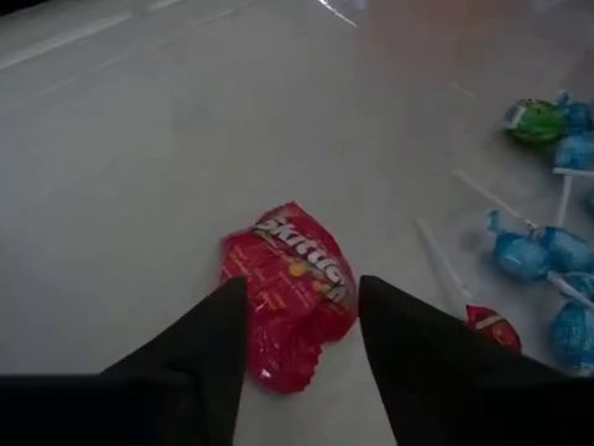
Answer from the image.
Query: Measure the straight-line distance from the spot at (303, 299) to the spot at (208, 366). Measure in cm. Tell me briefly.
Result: It's about 8.4 cm.
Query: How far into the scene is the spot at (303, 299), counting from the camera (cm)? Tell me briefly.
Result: The spot at (303, 299) sits about 14.7 cm away.
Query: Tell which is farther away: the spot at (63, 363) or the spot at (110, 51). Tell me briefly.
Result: That would be the spot at (110, 51).
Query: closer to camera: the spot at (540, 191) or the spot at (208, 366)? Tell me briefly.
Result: The spot at (208, 366) is closer to the camera.
